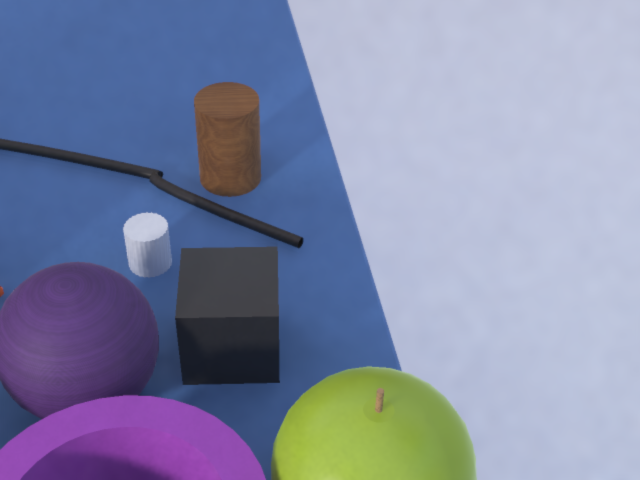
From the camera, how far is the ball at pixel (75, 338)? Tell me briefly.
Estimated at 37.3 cm.
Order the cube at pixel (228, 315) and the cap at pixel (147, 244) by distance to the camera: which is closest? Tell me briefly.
The cube is closest.
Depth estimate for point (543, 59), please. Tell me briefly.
The depth is 234.9 cm.
